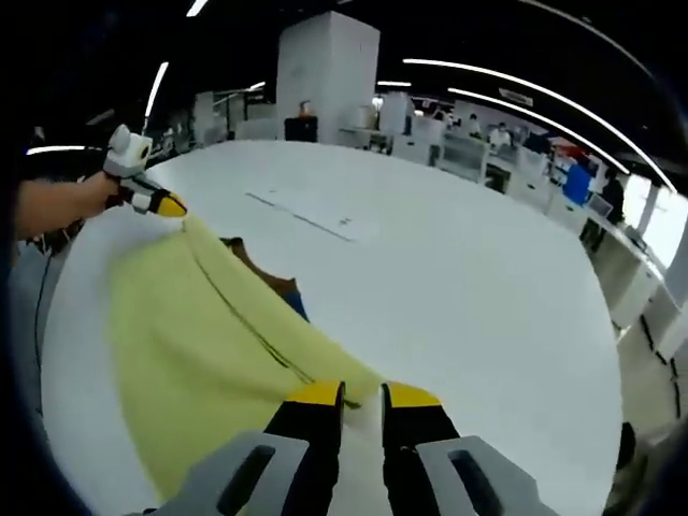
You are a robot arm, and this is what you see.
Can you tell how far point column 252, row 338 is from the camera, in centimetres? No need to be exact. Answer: 16 centimetres
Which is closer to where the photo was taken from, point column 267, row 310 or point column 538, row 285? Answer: Point column 267, row 310
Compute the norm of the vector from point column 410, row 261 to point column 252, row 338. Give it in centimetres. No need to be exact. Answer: 19 centimetres
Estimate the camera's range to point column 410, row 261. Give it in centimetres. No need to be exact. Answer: 26 centimetres
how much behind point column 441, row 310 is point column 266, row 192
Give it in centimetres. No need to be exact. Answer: 21 centimetres
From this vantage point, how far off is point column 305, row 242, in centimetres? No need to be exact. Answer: 28 centimetres
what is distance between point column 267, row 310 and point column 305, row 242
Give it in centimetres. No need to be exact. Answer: 12 centimetres
